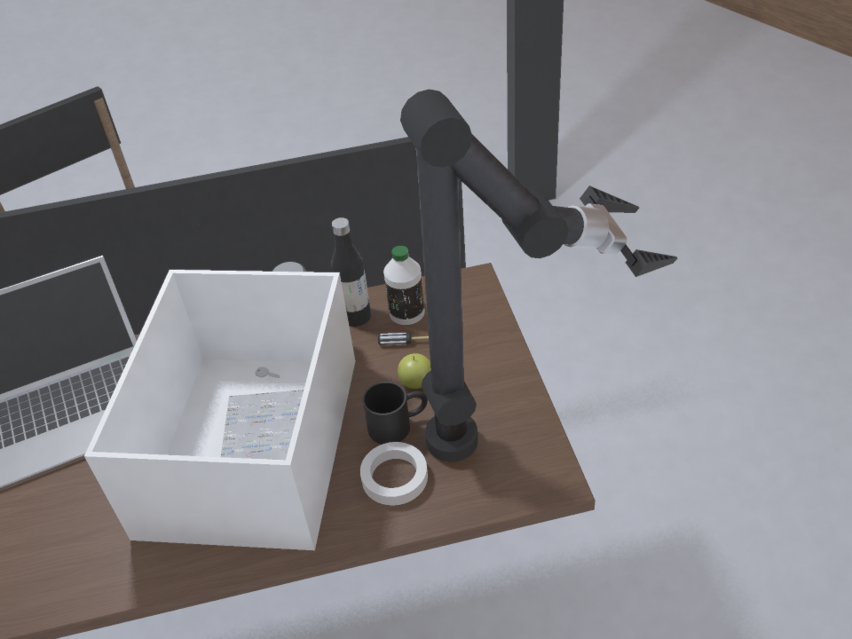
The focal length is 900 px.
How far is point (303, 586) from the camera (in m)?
2.368
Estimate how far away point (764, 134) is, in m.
3.694
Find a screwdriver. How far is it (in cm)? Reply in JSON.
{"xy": [398, 339], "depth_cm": 168.6}
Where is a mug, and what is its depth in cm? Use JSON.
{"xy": [386, 403], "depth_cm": 156.4}
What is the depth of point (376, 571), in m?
2.383
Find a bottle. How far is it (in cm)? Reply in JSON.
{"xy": [351, 274], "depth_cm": 165.1}
